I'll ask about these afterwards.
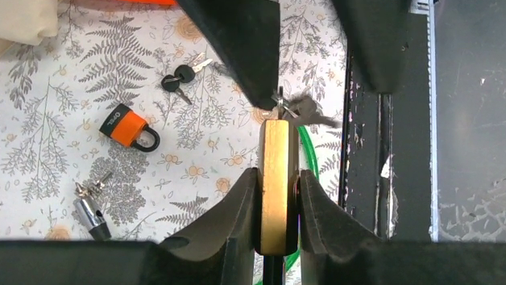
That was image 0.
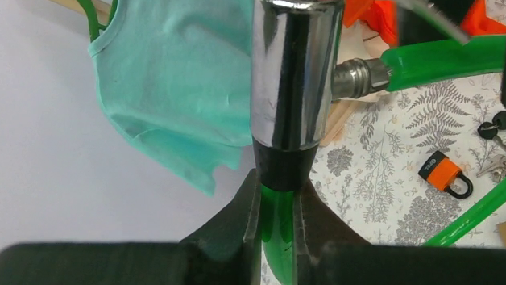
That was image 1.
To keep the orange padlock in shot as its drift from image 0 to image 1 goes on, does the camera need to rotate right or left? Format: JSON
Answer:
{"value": "right"}
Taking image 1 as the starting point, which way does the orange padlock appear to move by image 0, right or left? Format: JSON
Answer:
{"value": "left"}
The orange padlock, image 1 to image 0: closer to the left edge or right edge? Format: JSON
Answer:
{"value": "left edge"}
